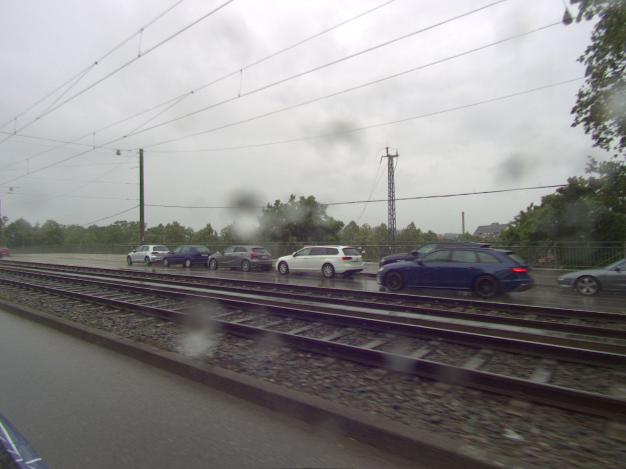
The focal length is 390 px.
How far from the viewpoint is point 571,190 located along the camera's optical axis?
1840 cm

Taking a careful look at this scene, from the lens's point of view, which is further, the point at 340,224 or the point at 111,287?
the point at 340,224

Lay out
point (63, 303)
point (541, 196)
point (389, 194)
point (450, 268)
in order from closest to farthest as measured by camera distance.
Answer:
point (63, 303) → point (450, 268) → point (541, 196) → point (389, 194)

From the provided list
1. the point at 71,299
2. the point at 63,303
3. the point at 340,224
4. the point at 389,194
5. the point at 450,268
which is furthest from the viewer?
the point at 389,194

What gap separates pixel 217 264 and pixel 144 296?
12922mm

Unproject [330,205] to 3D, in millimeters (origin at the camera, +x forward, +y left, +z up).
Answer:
(38370, -1691, 2753)

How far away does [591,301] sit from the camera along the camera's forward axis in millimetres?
11767

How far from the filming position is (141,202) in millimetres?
42616

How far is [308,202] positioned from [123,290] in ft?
83.8

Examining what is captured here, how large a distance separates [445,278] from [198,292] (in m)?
7.01

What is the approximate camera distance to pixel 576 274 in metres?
12.0

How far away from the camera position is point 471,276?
36.4 feet

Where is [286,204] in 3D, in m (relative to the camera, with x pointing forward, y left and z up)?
(34.90, 2.40, 2.60)

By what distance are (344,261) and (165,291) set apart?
28.4 ft

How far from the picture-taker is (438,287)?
11.7 metres

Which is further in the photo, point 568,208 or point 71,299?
point 568,208

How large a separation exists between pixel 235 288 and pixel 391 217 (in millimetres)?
32850

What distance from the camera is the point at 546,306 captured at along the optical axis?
8.21 m

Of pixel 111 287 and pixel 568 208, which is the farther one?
pixel 568 208

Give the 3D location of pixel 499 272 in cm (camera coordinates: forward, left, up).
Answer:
(1065, -507, -101)

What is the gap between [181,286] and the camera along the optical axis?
39.2 feet

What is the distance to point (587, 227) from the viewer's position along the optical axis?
18575 millimetres

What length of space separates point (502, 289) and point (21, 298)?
12.5 metres
